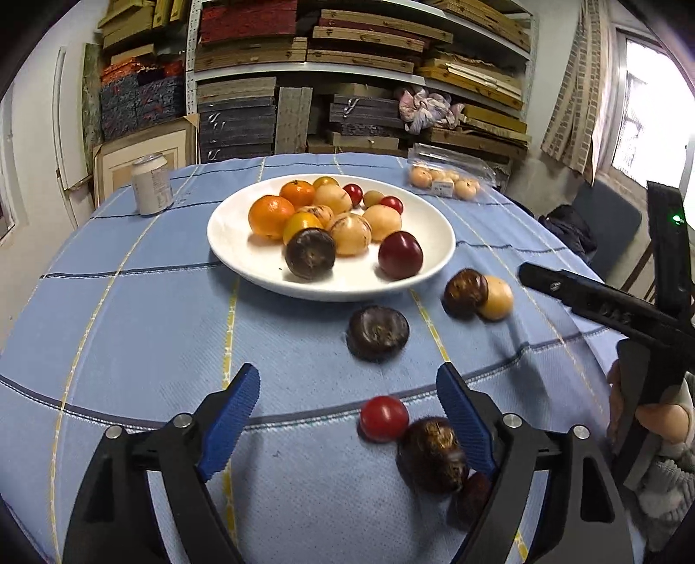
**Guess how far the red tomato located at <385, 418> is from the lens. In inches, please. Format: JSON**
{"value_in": 5.1}

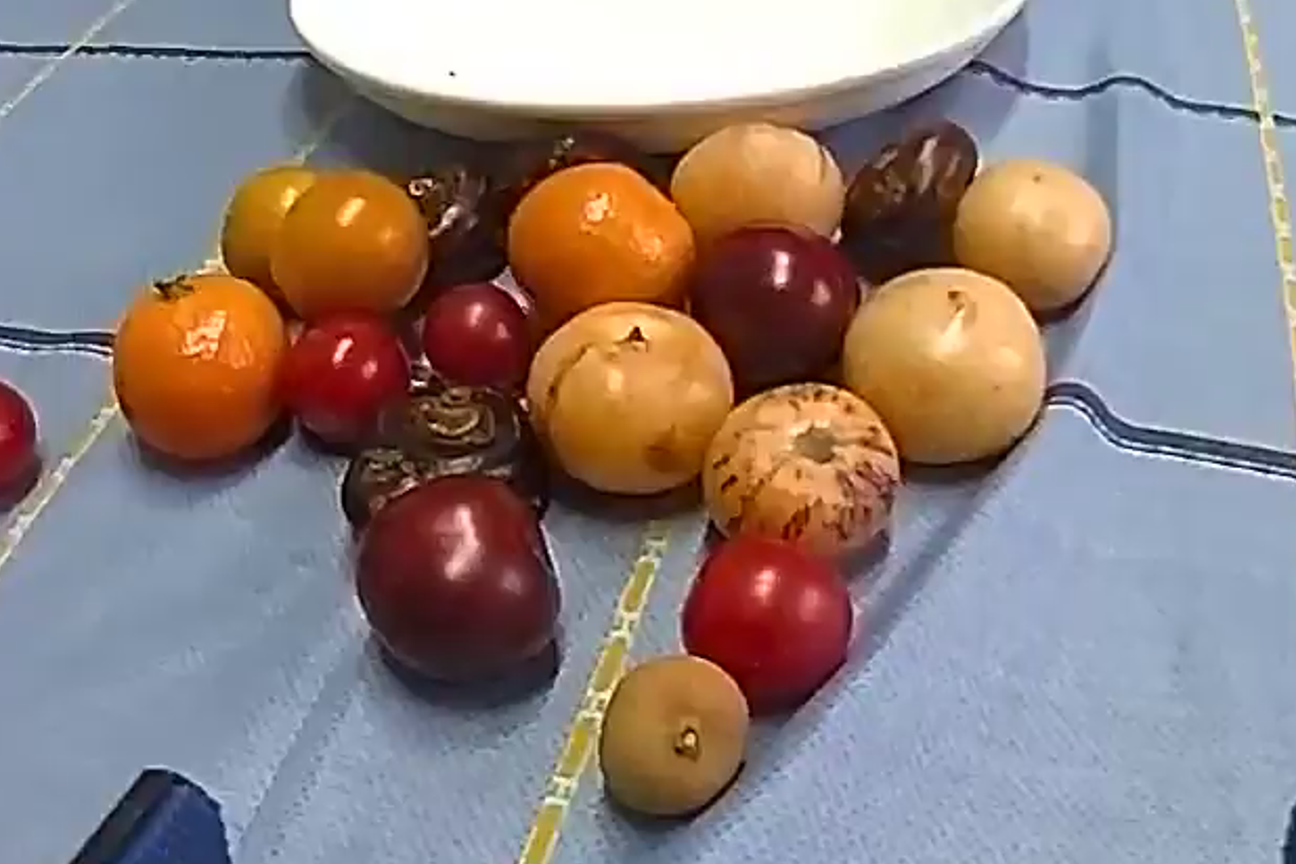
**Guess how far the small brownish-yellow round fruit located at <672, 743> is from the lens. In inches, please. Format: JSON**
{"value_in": 8.5}

